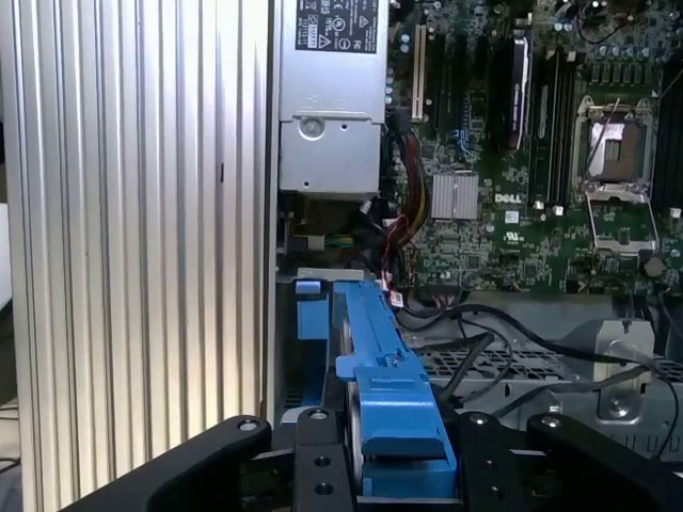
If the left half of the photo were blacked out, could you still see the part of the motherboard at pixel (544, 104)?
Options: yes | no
yes
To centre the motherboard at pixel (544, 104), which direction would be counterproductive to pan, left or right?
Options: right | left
left
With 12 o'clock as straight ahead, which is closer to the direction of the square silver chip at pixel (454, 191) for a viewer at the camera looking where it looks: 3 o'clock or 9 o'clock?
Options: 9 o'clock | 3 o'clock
3 o'clock
